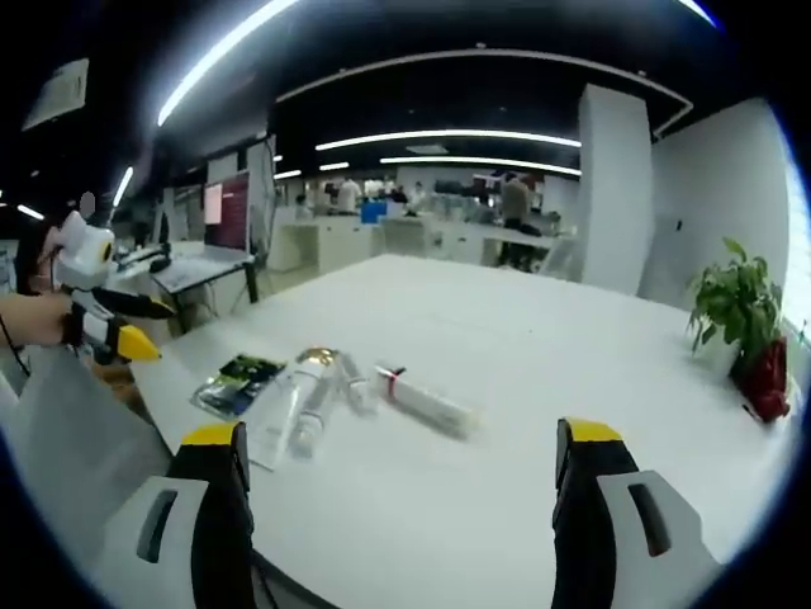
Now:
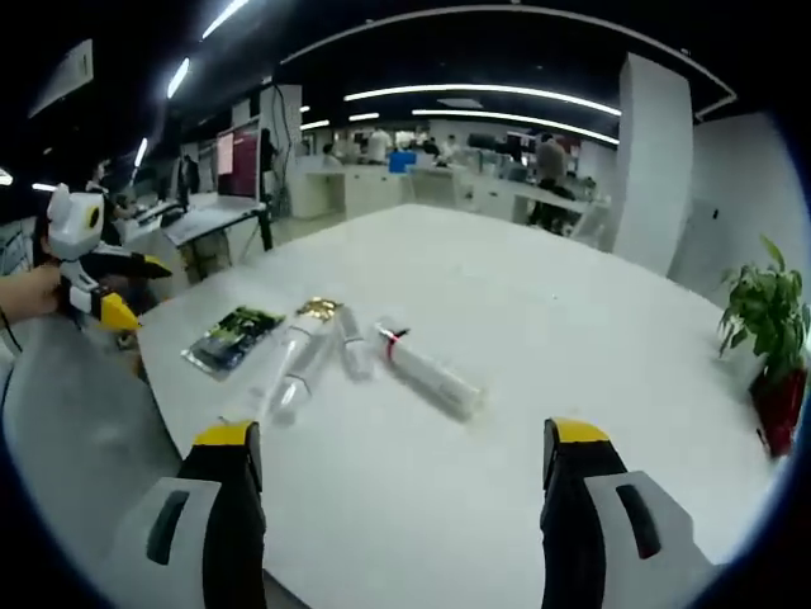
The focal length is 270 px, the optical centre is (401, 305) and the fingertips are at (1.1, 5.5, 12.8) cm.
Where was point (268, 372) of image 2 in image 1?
[279, 412]
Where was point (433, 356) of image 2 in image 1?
[430, 389]
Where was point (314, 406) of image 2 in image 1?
[327, 440]
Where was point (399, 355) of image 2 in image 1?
[400, 391]
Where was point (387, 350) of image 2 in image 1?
[388, 388]
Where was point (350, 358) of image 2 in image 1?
[355, 397]
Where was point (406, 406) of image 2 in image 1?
[409, 435]
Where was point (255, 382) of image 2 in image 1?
[268, 422]
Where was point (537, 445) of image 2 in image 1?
[543, 451]
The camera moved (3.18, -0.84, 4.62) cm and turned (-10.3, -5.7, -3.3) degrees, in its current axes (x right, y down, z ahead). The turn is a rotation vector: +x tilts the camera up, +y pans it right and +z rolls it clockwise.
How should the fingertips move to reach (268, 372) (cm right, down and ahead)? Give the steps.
Same point in image 1: (279, 412)
Lens distortion: large, but it mostly cancels out here
With the camera's turn undone = (279, 412) rotated by (10.3, 5.7, 3.3) degrees = (311, 350)
Disparity in x = 311 - 268 = 43 px
Pixels from centre = 311 - 401 = -90 px
Depth = (focal length * move right - pixels from centre * move ahead) / disparity = (270 * 3.18 - (-90) * 4.62) / 43 = (858.6 - (-415.8)) / 43 = 1274.4 / 43 = 29.6 cm
Right of the camera: about -16.4 cm
Down from the camera: about 8.2 cm
Offset = (right, down, depth) - fingertips = (-16.4, 8.2, 29.6) - (1.1, 5.5, 12.8) = (-17.5, 2.7, 16.8) cm
Between the fingers? no
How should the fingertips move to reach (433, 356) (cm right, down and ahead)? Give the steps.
Same point in image 1: (430, 389)
Lens distortion: small
With the camera's turn undone = (430, 389) rotated by (10.3, 5.7, 3.3) degrees = (453, 341)
Disparity in x = 453 - 433 = 20 px
Pixels from centre = 453 - 401 = 52 px
Depth = (focal length * move right - pixels from centre * move ahead) / disparity = (270 * 3.18 - 52 * 4.62) / 20 = (858.6 - 240.24) / 20 = 618.36 / 20 = 30.9 cm
Right of the camera: about 3.8 cm
Down from the camera: about 5.9 cm
Offset = (right, down, depth) - fingertips = (3.8, 5.9, 30.9) - (1.1, 5.5, 12.8) = (2.7, 0.4, 18.1) cm
Between the fingers? no
